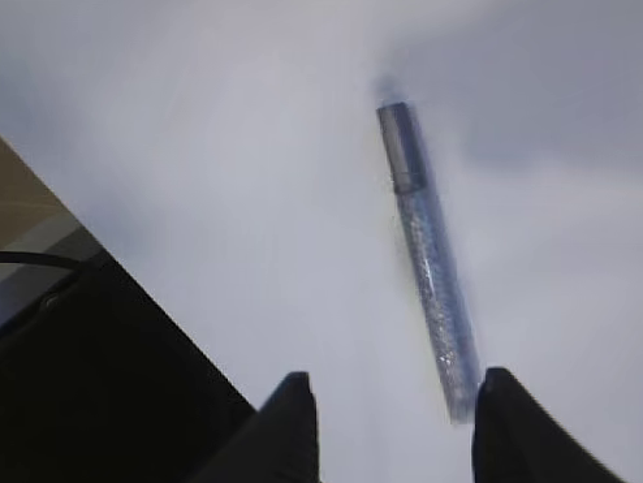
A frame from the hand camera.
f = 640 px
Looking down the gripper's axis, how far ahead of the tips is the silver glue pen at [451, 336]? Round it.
approximately 0.12 metres

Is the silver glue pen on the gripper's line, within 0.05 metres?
no

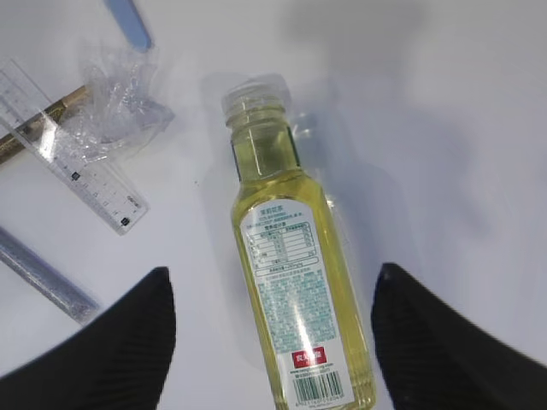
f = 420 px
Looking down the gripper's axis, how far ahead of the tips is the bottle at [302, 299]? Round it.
approximately 0.09 metres

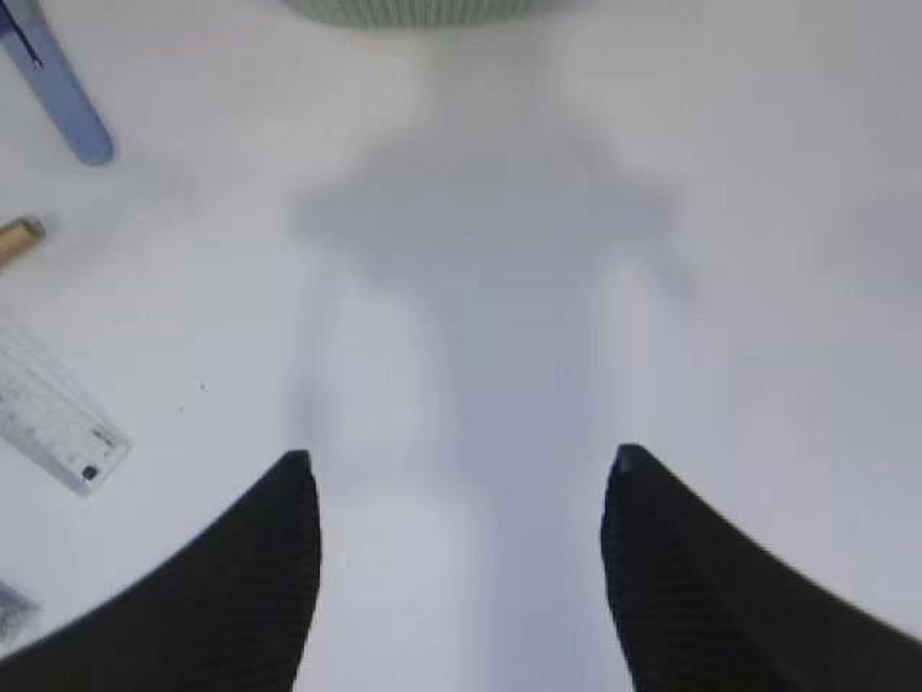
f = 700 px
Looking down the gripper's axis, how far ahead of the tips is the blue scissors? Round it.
approximately 0.24 metres

